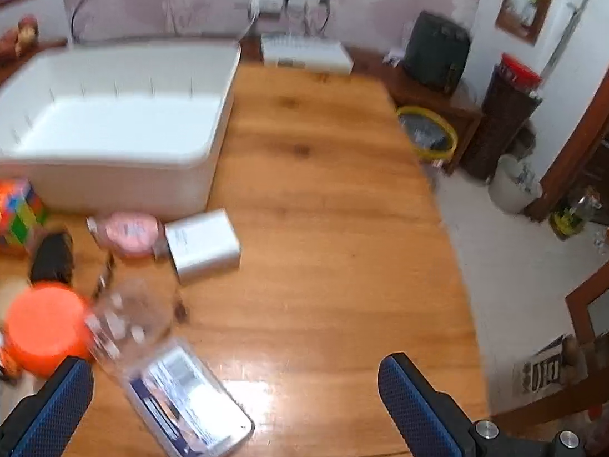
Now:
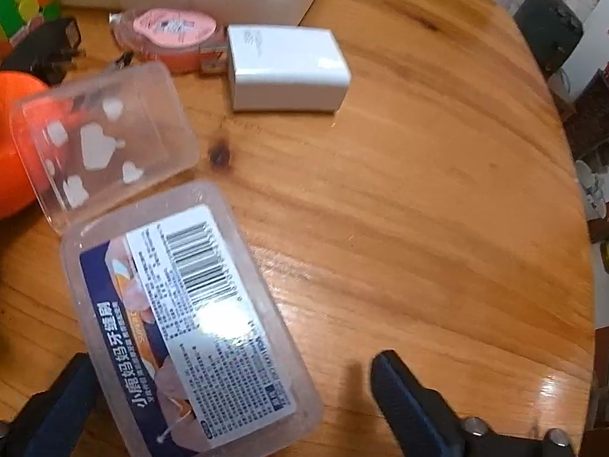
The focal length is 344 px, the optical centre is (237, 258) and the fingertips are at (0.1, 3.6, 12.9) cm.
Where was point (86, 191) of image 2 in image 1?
[118, 349]
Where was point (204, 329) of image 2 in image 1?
[193, 400]
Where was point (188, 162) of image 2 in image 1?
[166, 322]
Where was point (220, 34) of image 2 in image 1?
[161, 231]
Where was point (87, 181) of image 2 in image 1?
[117, 344]
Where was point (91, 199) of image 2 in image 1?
[123, 353]
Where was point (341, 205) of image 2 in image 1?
[252, 321]
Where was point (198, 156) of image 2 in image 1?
[169, 318]
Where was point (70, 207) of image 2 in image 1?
[113, 359]
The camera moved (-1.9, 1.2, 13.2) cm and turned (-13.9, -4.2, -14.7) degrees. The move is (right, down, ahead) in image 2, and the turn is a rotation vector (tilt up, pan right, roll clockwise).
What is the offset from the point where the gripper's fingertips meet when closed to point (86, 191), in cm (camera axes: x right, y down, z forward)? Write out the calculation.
Match in image 1: (118, 349)
Lens distortion: significant, but it mostly cancels in the depth
Corrected for the turn = (118, 349) rotated by (13.9, 4.2, 14.7) degrees = (140, 235)
Disparity in x = 140 - 86 = 54 px
Pixels from centre = 140 - 237 = -97 px
Depth = (focal length * move right - pixels from centre * move ahead) / disparity = (344 * (-1.9) - (-97) * 13.2) / 54 = (-653.6 - (-1280.4)) / 54 = 626.8 / 54 = 11.6 cm
Right of the camera ≈ -5.5 cm
Down from the camera ≈ -2.4 cm
From the fingertips = (right, down, depth) - fingertips = (-5.5, -2.4, 11.6) - (0.1, 3.6, 12.9) = (-5.6, -6.0, -1.3) cm
Would closing now pinch that exact spot? no
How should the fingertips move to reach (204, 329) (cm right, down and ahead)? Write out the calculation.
Match in image 1: (193, 400)
Lens distortion: too large to triangulate
Estimated depth ≈ 9.4 cm
Right of the camera = (x - centre x) * depth / focal length = (204 - 237) * 9.4 / 344 = -0.9 cm
Down from the camera = (y - centre y) * depth / focal length = (329 - 258) * 9.4 / 344 = 1.9 cm
From the fingertips = (right, down, depth) - fingertips = (-0.9, 1.9, 9.4) - (0.1, 3.6, 12.9) = (-1.0, -1.7, -3.5) cm
Would closing now pinch that exact spot? no
